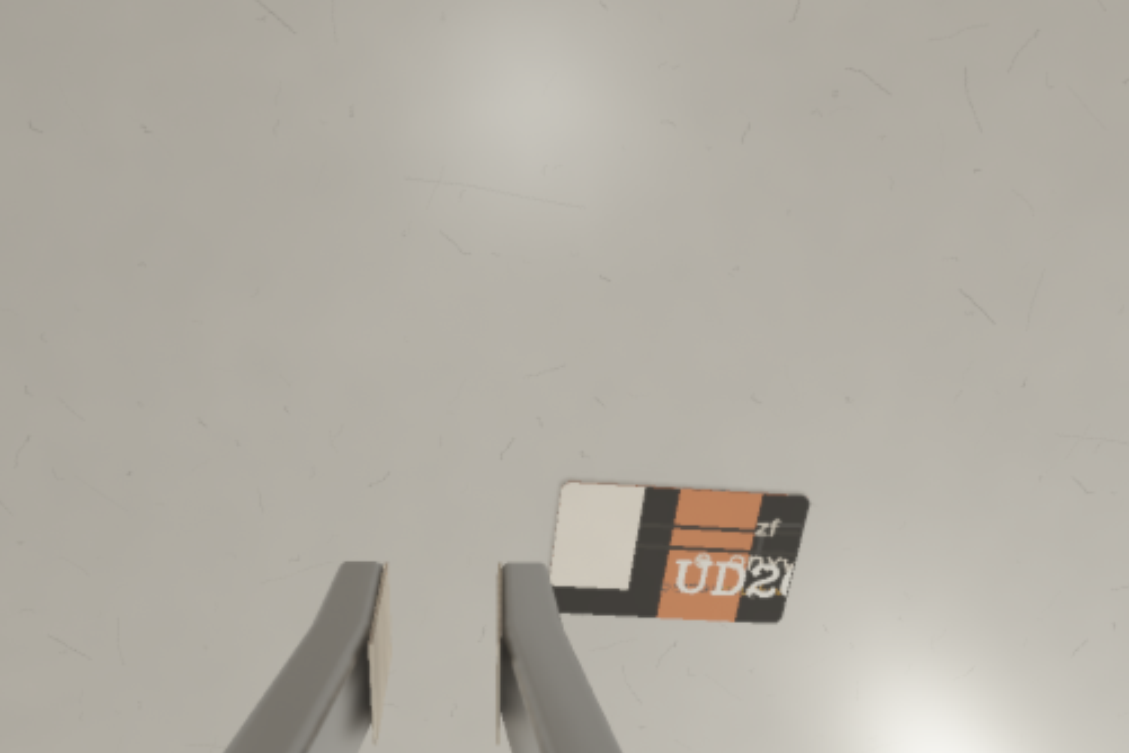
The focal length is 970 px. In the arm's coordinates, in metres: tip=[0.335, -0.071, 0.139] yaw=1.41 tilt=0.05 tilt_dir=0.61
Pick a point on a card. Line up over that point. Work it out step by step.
Card: pixel (674, 551)
Where the gripper would land: (455, 312)
Gap right in the picture ~ 0.075 m
Gap up in the picture ~ -0.089 m
Picture right, in the arm's axes = (cos(yaw), sin(yaw)) = (cos(1.41), sin(1.41)) = (0.160, 0.987)
Picture up, in the arm's axes = (-sin(yaw), cos(yaw)) = (-0.987, 0.160)
Move = gap right * picture right + gap up * picture up = 0.075 * (0.160, 0.987) + (-0.089) * (-0.987, 0.160) = (0.100, 0.060) m
New position = tip + move = (0.335, -0.071) + (0.100, 0.060) = (0.435, -0.011) m
Length of the move = sqrt(0.100**2 + 0.060**2) = 0.117 m
Lined up before moving (within 0.02 m)? 0.117 >= 0.02, so no
